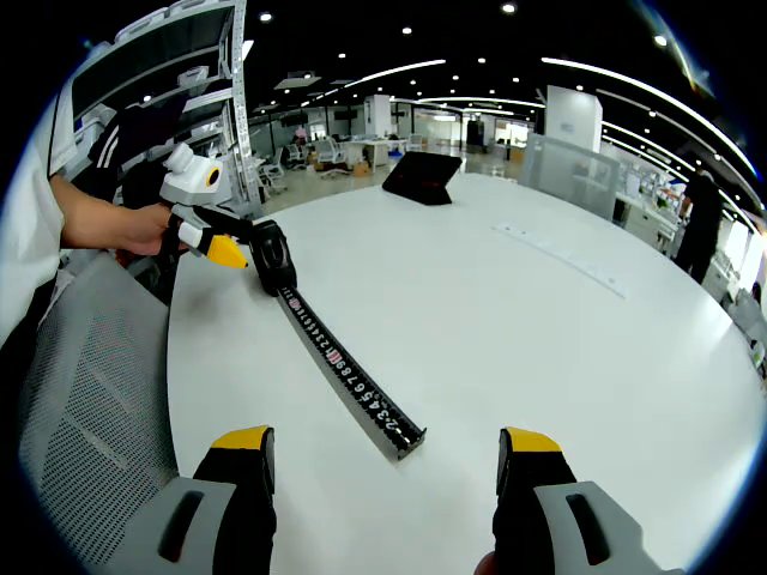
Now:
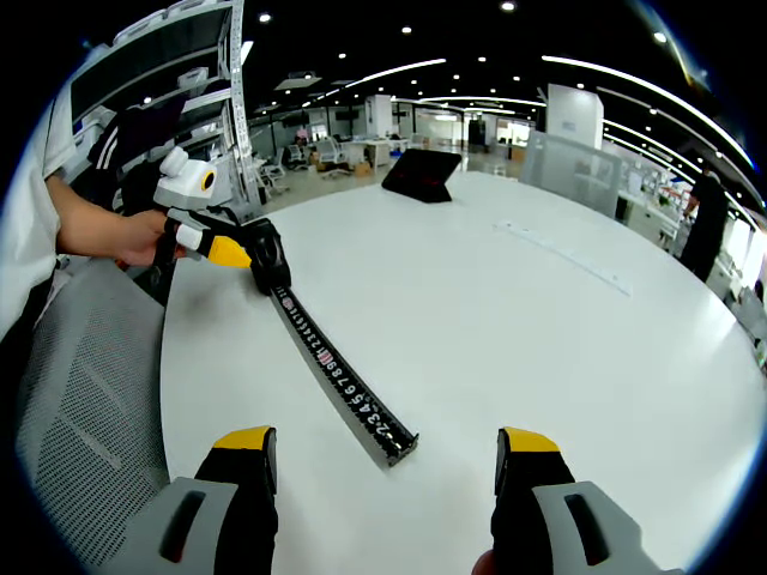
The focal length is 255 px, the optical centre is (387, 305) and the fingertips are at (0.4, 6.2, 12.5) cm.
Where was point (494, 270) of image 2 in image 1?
[493, 271]
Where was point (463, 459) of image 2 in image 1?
[464, 459]
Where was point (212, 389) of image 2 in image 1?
[219, 389]
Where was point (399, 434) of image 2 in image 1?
[407, 429]
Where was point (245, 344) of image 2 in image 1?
[250, 343]
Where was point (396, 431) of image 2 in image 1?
[404, 427]
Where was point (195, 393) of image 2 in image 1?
[202, 392]
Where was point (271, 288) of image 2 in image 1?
[277, 288]
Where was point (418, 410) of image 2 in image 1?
[425, 407]
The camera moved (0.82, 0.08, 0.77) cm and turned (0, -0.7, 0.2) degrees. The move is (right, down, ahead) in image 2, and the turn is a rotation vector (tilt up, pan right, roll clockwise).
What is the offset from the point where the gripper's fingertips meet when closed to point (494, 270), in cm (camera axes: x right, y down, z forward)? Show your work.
Match in image 1: (493, 271)
Lens distortion: small
With the camera's turn undone = (493, 271) rotated by (0, 0.7, -0.2) degrees = (497, 270)
Disparity in x = 497 - 494 = 3 px, too small to triangulate
Depth by eye: about 31.6 cm
Right of the camera: about 14.3 cm
Down from the camera: about -4.7 cm
From the fingertips = (right, down, depth) - fingertips = (14.3, -4.7, 31.6) - (0.4, 6.2, 12.5) = (13.9, -10.9, 19.1) cm
Is that point where the fingertips would close? no
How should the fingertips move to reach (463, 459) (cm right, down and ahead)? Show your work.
Match in image 1: (464, 459)
Lens distortion: too large to triangulate
Depth by eye: about 14.5 cm
Right of the camera: about 5.2 cm
Down from the camera: about 10.5 cm
From the fingertips = (right, down, depth) - fingertips = (5.2, 10.5, 14.5) - (0.4, 6.2, 12.5) = (4.8, 4.3, 2.0) cm
Is that point where the fingertips would close? no
